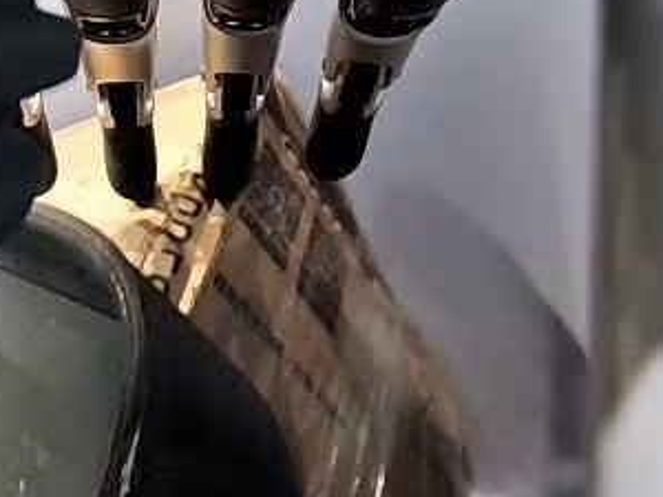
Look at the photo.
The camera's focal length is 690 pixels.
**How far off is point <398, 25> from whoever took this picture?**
Roughly 13.4 cm from the viewpoint.

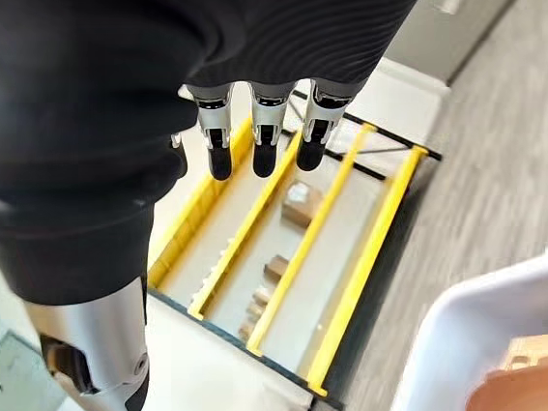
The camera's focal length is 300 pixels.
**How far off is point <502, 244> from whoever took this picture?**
Roughly 96.7 cm from the viewpoint.

